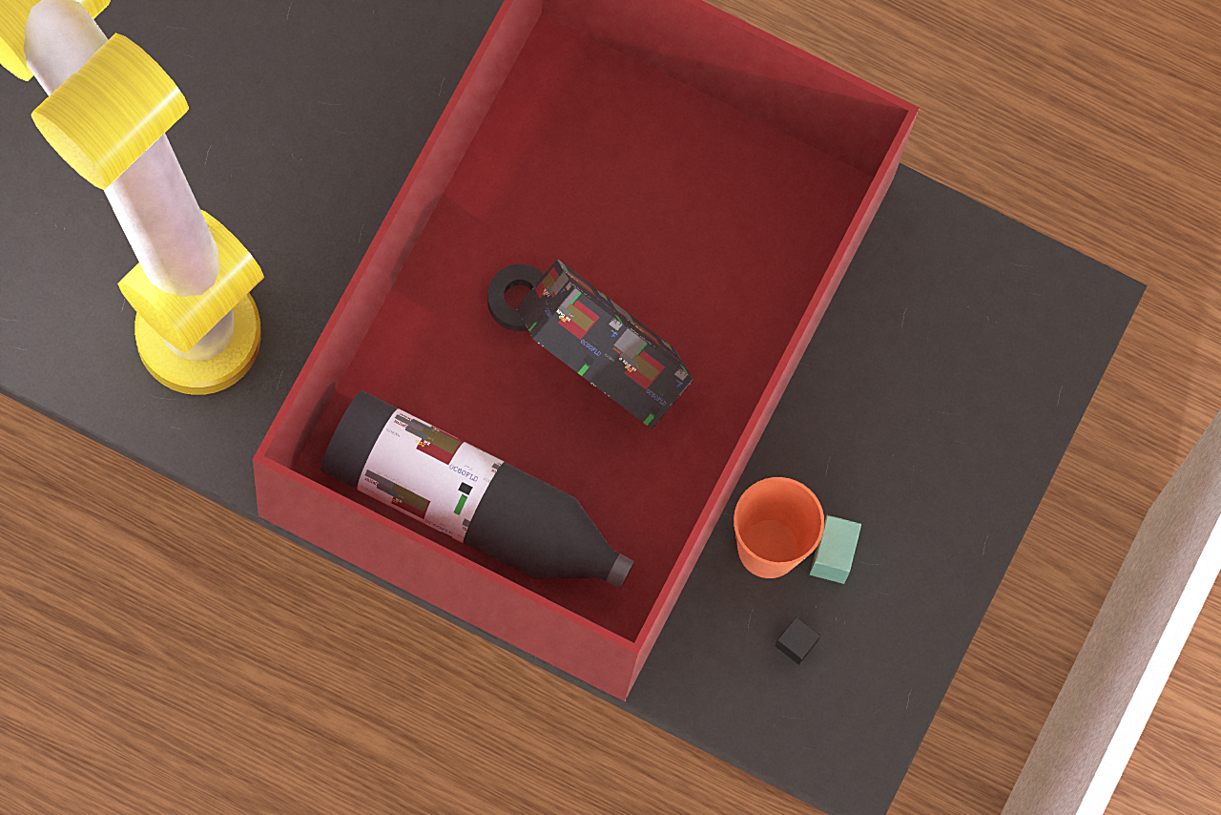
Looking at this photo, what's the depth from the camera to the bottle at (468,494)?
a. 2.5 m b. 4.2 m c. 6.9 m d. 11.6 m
b. 4.2 m
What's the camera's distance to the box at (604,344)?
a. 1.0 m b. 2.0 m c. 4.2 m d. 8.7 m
c. 4.2 m
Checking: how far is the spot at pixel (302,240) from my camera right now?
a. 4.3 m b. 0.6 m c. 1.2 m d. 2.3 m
a. 4.3 m
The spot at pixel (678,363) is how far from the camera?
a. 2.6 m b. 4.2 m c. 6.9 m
b. 4.2 m
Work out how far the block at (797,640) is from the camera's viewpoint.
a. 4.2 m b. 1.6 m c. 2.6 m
a. 4.2 m
